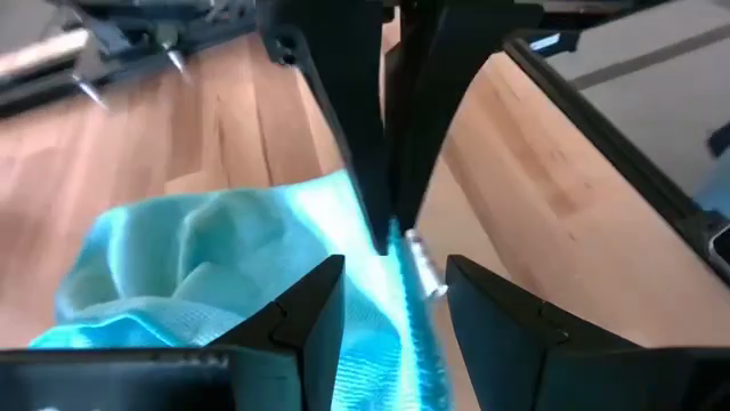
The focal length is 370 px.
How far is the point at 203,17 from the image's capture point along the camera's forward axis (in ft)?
1.370

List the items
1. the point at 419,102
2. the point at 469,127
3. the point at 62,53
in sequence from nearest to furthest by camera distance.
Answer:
the point at 419,102 < the point at 469,127 < the point at 62,53

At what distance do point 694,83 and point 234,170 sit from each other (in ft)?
5.399

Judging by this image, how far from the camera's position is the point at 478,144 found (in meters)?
0.265

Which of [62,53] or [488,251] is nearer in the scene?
[488,251]

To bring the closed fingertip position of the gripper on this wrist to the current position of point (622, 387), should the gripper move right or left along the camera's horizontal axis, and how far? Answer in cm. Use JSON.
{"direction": "right", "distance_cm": 2.0}

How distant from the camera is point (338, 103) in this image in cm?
10.2

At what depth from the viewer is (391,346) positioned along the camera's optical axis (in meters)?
0.183

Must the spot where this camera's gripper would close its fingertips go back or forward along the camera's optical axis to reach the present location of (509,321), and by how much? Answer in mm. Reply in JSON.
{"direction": "back", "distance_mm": 41}

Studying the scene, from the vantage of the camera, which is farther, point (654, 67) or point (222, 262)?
point (654, 67)

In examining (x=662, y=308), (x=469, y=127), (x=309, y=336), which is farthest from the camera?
(x=469, y=127)

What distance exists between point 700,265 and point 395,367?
0.166 m

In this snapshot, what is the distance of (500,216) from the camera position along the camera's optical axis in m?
0.229

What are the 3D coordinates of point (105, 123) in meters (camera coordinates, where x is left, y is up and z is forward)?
(0.274, 0.089, 0.382)

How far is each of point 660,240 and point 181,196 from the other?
295mm

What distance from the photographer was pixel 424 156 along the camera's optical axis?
0.114 metres

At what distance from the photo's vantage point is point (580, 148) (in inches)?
9.66

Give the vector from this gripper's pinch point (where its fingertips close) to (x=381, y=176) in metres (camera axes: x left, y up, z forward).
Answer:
(0.006, 0.029, 0.007)

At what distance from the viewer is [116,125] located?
37.6cm

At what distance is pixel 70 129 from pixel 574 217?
48.1cm

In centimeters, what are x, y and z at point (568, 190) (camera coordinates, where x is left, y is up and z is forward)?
(-12.5, 1.2, 23.0)

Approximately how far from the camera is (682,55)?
4.509 feet

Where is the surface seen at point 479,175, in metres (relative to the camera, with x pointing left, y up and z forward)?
(-0.076, 0.023, 0.250)

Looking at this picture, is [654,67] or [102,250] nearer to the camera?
[102,250]

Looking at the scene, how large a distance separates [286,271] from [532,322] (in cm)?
17.6

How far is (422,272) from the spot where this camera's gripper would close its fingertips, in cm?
2.0

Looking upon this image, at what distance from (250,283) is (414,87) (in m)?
0.162
